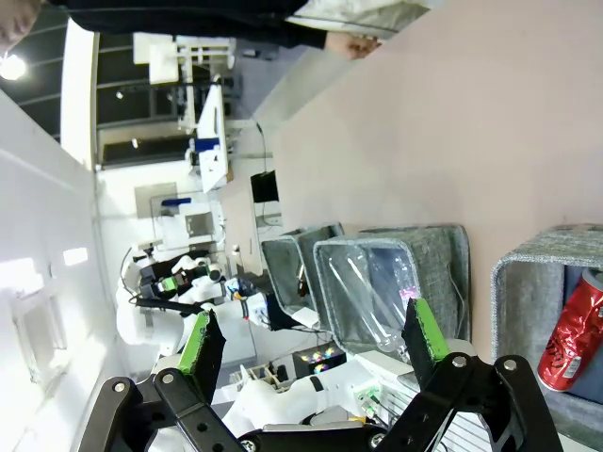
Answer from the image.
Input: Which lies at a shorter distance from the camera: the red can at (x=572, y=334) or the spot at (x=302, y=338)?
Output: The red can at (x=572, y=334).
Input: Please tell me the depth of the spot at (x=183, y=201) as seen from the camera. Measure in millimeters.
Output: 5181 mm.
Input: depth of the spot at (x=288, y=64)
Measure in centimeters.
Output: 303.7 cm.
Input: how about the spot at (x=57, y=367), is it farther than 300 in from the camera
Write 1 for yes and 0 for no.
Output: 0
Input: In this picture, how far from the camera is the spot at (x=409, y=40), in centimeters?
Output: 45.6 cm.
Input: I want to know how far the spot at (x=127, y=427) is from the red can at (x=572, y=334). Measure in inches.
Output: 14.1 in.
